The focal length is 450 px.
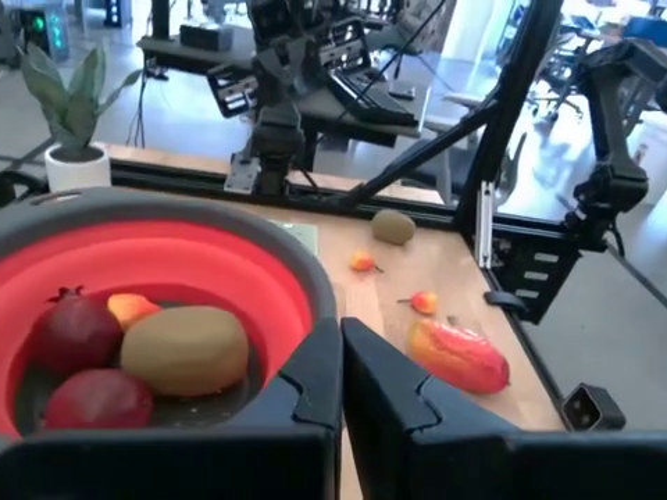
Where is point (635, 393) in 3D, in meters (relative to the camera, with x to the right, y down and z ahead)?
(1.173, 0.562, 1.842)

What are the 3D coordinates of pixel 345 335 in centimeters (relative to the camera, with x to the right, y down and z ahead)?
(0.2, 1.8, 9.5)

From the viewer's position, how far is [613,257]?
2.831m

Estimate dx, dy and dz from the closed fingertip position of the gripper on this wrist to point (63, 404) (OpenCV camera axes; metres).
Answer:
(-0.123, 0.050, 0.083)

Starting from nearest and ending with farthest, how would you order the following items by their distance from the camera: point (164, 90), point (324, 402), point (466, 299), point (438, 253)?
1. point (324, 402)
2. point (466, 299)
3. point (438, 253)
4. point (164, 90)

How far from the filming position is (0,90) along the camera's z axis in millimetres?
3417

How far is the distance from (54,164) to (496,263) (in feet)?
2.612

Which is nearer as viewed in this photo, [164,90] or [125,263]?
[125,263]

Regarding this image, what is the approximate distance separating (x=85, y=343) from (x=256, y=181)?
24.13 inches

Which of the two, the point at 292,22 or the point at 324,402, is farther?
the point at 292,22

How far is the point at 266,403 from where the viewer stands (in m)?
0.064

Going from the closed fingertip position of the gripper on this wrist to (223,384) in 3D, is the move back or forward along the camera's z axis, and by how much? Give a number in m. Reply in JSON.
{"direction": "forward", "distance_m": 0.128}

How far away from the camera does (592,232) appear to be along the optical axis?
87.2 centimetres

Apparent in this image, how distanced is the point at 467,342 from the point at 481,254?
0.295m

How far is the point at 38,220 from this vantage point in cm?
25.3

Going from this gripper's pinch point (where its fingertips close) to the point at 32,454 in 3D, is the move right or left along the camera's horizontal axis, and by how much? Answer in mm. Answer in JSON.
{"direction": "left", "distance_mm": 24}

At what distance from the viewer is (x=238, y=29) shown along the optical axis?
4.452 feet

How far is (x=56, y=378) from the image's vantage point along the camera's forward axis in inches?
9.22

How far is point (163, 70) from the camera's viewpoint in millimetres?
1229

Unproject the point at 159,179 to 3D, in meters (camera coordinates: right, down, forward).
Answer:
(-0.315, -0.127, 0.787)

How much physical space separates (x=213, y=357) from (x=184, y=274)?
0.091 m

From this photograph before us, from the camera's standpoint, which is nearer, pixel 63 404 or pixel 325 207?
pixel 63 404

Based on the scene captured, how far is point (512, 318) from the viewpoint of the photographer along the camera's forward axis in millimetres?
663

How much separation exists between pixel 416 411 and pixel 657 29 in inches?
196.98

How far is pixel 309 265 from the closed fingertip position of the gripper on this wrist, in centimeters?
15.3

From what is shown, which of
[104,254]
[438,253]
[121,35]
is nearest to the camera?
[104,254]
